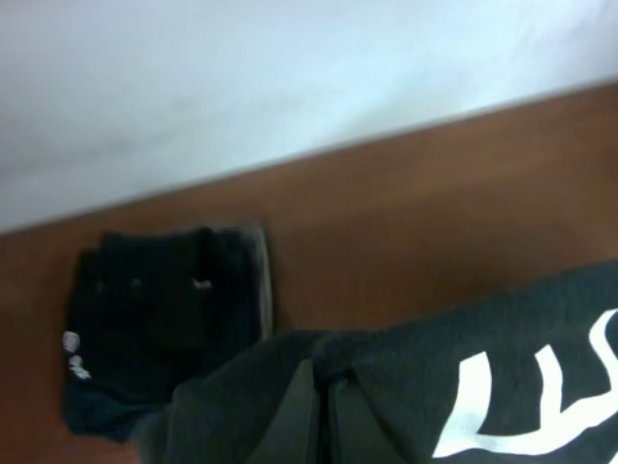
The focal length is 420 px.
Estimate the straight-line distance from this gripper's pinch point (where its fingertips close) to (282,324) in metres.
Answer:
0.530

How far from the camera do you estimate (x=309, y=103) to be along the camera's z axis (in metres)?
0.668

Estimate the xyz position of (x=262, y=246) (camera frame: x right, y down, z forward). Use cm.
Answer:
(-7.2, 2.3, 65.9)

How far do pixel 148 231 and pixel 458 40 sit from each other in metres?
0.586

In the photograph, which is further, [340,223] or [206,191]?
[206,191]

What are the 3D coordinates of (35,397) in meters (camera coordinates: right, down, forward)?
(-0.383, 0.232, 0.600)

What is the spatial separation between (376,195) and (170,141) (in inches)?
13.58

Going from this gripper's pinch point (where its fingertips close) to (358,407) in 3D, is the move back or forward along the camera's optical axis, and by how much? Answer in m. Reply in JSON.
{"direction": "back", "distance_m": 0.026}

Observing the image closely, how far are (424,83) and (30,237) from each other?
2.369 ft

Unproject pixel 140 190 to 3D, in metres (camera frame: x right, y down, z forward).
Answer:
(-0.294, -0.074, 0.748)

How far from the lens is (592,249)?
616 mm

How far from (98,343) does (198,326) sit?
0.125m

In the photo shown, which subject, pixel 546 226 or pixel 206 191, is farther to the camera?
pixel 206 191

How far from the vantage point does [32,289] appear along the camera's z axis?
689mm

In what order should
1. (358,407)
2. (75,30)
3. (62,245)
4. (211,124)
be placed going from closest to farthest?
1. (358,407)
2. (75,30)
3. (211,124)
4. (62,245)

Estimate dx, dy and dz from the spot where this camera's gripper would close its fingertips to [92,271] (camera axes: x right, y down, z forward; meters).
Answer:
(-0.284, 0.017, 0.459)

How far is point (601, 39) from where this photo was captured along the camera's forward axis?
0.688 metres

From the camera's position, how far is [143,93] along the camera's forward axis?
1.931 feet

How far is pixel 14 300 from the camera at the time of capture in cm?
68.2

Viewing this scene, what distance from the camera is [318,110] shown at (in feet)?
2.241

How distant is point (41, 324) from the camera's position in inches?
25.85

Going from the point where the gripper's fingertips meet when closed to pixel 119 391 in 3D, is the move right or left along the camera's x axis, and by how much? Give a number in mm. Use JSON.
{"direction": "left", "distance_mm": 229}

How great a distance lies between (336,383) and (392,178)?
670mm

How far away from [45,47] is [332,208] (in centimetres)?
44.2

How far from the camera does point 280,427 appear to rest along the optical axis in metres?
0.065

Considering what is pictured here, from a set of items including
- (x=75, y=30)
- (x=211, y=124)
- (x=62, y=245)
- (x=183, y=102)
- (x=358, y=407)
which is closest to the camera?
(x=358, y=407)
